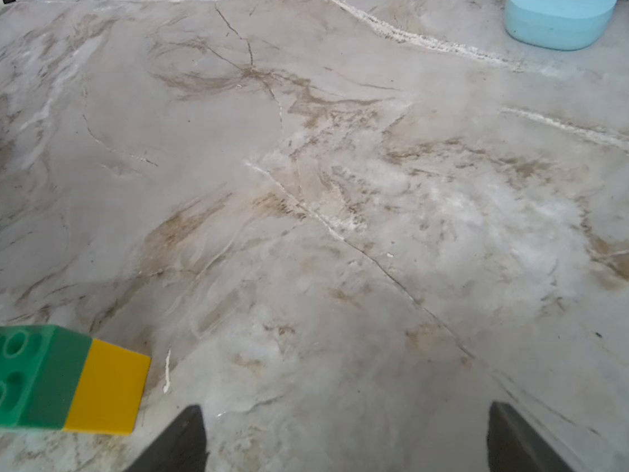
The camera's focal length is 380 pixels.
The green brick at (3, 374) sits 13 cm from the gripper's fingertips.
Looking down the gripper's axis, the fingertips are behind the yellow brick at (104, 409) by 4 cm.
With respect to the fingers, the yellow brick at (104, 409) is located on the left.
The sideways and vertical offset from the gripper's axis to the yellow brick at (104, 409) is 10 cm left and 5 cm down.
